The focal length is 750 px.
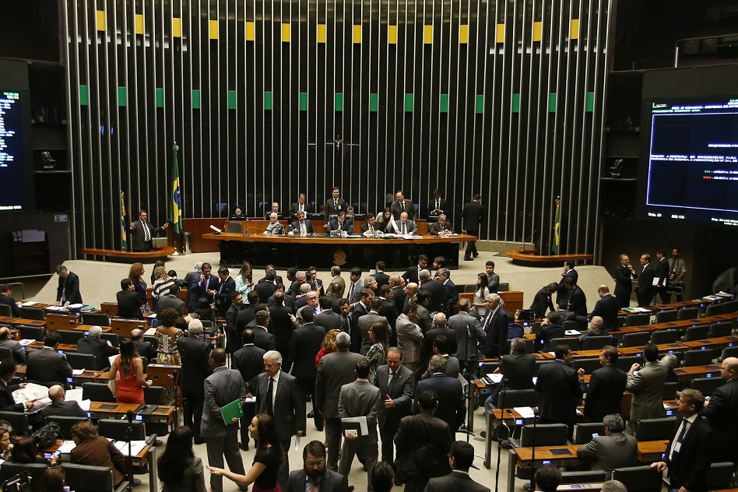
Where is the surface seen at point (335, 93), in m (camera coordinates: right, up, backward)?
(-0.86, 3.86, -19.05)

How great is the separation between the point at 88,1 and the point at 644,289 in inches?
516

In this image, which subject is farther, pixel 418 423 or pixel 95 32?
pixel 95 32

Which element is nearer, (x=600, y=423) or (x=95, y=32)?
(x=600, y=423)

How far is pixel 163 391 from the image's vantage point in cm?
754

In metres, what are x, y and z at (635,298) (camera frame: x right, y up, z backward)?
(5.29, -1.04, -15.03)

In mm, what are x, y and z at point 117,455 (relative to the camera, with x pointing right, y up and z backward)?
(-1843, -1536, -5469)

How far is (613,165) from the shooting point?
1730 centimetres

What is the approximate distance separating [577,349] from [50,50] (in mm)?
13778

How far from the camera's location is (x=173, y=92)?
1801 cm

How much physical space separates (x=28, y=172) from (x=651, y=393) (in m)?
12.5

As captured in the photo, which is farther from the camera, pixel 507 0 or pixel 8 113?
pixel 507 0

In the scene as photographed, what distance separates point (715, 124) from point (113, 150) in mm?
12553

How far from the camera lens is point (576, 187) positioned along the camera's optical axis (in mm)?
17627

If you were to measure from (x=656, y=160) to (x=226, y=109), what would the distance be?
10013mm

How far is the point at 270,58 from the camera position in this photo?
61.5ft

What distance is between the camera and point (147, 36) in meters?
17.5

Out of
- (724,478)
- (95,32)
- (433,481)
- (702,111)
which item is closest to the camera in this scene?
(433,481)

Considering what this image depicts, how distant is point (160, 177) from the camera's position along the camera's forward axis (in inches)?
707

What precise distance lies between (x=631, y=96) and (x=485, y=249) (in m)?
4.78

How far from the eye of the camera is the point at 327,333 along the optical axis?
7.51 metres

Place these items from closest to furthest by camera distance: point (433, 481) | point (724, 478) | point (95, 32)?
point (433, 481), point (724, 478), point (95, 32)

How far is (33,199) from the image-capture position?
15003 mm
